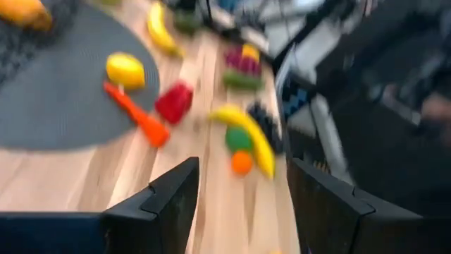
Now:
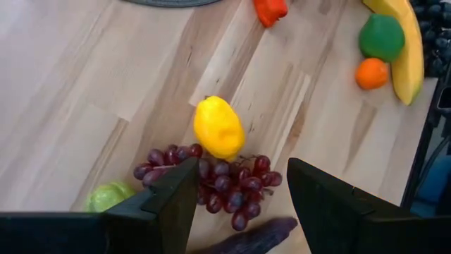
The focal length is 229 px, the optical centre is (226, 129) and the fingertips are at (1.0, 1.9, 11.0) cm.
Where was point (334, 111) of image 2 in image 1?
[226, 196]
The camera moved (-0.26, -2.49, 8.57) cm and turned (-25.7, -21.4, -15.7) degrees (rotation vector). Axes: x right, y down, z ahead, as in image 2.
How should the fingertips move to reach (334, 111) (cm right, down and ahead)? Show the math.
Match in image 1: (226, 196)
Lens distortion: small
Corrected for the turn = (226, 196) rotated by (25.7, 21.4, 15.7) degrees = (310, 102)
Shift in x = 310 - 334 = -24 px
Pixels from centre = 310 - 226 = 84 px
Depth = (focal length * move right - pixels from centre * move ahead) / shift = (229 * (-0.26) - 84 * 8.57) / (-24) = (-59.54 - 719.88) / (-24) = -779.42 / (-24) = 32.5 cm
Right of the camera = (x - centre x) * depth / focal length = (334 - 226) * 32.5 / 229 = 15.3 cm
Down from the camera = (y - centre y) * depth / focal length = (111 - 129) * 32.5 / 229 = -2.6 cm
Offset = (right, down, depth) - fingertips = (15.3, -2.6, 32.5) - (1.0, 1.9, 11.0) = (14.3, -4.5, 21.5) cm
Is that point where the fingertips would close? no
